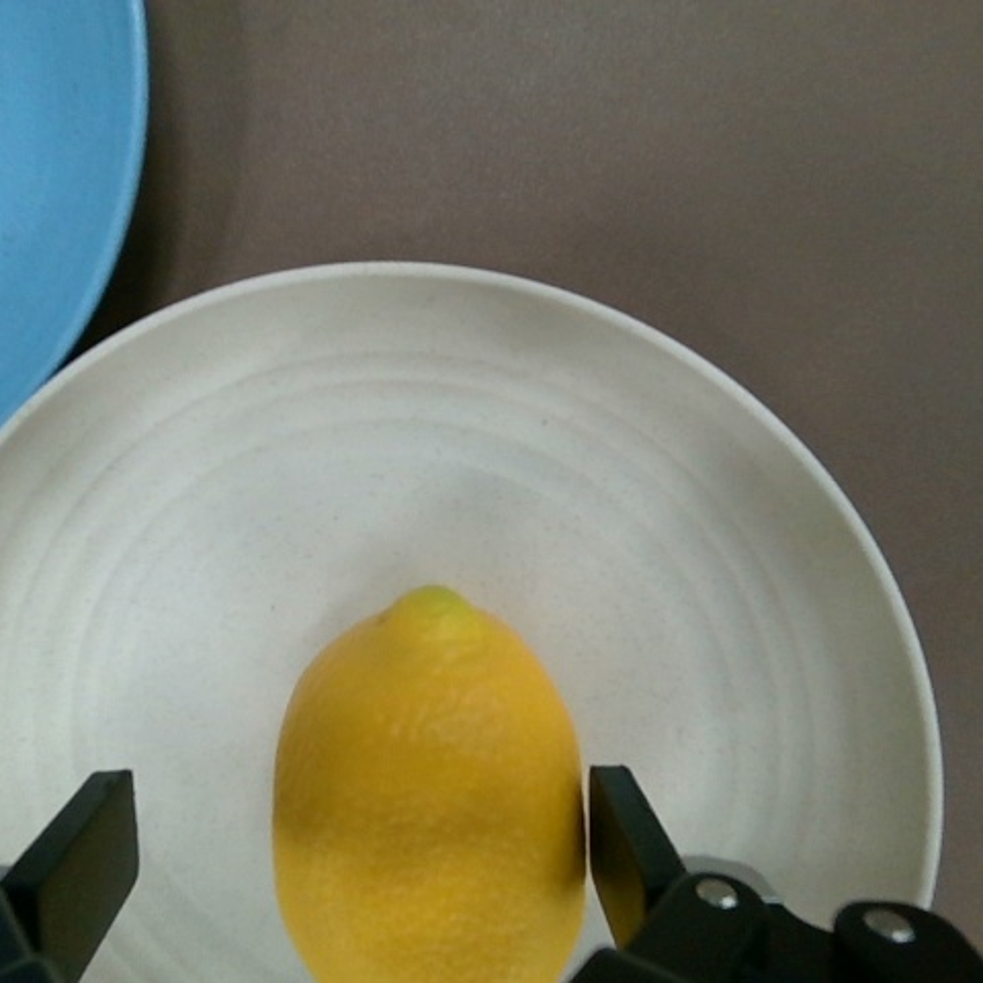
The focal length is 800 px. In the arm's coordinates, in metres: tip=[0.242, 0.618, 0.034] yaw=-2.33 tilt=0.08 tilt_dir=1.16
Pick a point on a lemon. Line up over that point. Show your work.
Lemon: at (431, 789)
Going straight down, the gripper lands at: (362, 783)
Gap right in the picture ≈ 0.016 m
Gap up in the picture ≈ 0.014 m
Picture right, in the arm's axes = (cos(yaw), sin(yaw)) = (cos(-2.33), sin(-2.33)) = (-0.688, -0.725)
Picture up, in the arm's axes = (-sin(yaw), cos(yaw)) = (0.725, -0.688)
Move = gap right × picture right + gap up × picture up = 0.016 × (-0.688, -0.725) + 0.014 × (0.725, -0.688) = (-0.001, -0.021) m
Goal = tip + move = (0.242, 0.618) + (-0.001, -0.021) = (0.241, 0.597) m
Distance to move = √((-0.001)² + (-0.021)²) = 0.021 m
Lined up to begin with (within 0.02 m)? 0.021 ≥ 0.02, so no
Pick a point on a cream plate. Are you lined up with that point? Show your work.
Cream plate: at (738, 533)
Going straight down, the gripper lands at: (362, 783)
Gap right in the picture ≈ 0.079 m
Gap up in the picture ≈ 0.049 m
Picture right, in the arm's axes = (cos(yaw), sin(yaw)) = (cos(-2.33), sin(-2.33)) = (-0.688, -0.725)
Picture up, in the arm's axes = (-sin(yaw), cos(yaw)) = (0.725, -0.688)
Move = gap right × picture right + gap up × picture up = 0.079 × (-0.688, -0.725) + 0.049 × (0.725, -0.688) = (-0.019, -0.091) m
Goal = tip + move = (0.242, 0.618) + (-0.019, -0.091) = (0.223, 0.527) m
Distance to move = √((-0.019)² + (-0.091)²) = 0.093 m
Lined up (within 0.02 m)? 0.093 ≥ 0.02, so no
